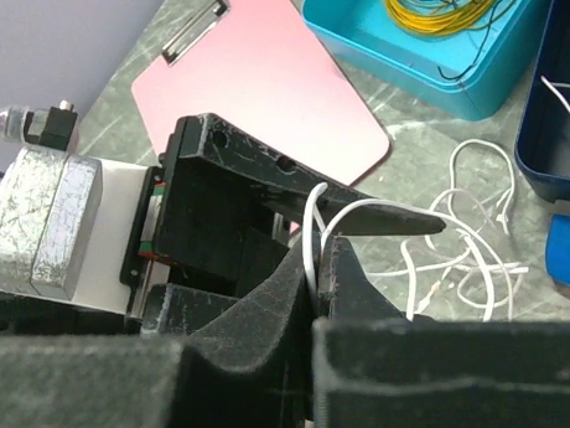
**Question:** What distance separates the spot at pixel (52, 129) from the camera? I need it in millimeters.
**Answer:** Approx. 178 mm

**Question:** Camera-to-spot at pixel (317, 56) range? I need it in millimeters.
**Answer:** Approx. 507 mm

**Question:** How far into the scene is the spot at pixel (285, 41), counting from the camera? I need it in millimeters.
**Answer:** Approx. 537 mm

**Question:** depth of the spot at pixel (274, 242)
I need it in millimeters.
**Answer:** Approx. 258 mm

